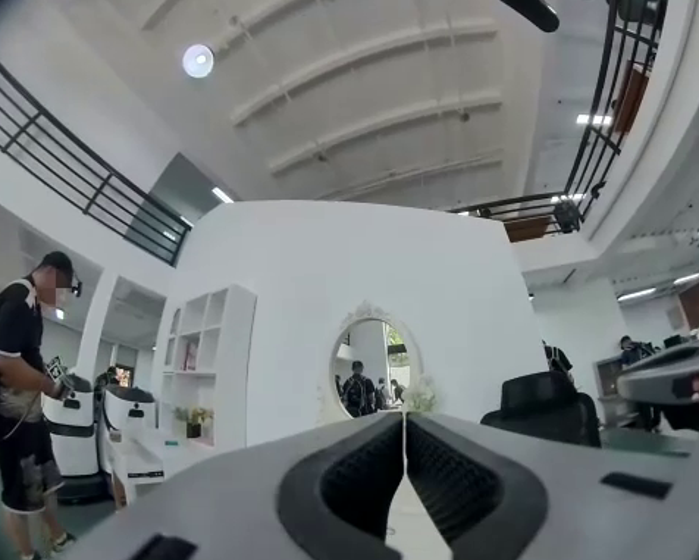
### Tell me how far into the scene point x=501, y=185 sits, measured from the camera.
Looks like 4.58 meters.

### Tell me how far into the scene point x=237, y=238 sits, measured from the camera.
Looks like 2.38 meters.

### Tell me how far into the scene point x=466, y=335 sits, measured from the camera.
Looks like 0.95 meters.

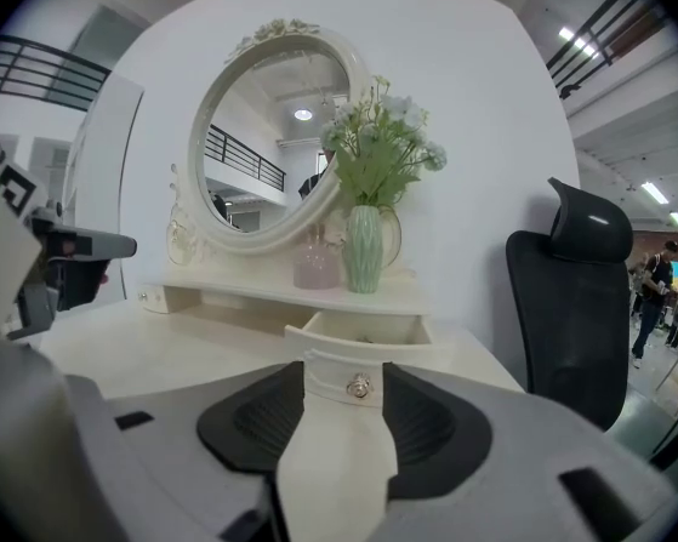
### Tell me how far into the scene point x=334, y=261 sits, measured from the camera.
Looks like 0.30 meters.

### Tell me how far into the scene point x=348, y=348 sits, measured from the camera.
Looks like 0.16 meters.

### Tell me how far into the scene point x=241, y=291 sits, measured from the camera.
Looks like 0.27 meters.

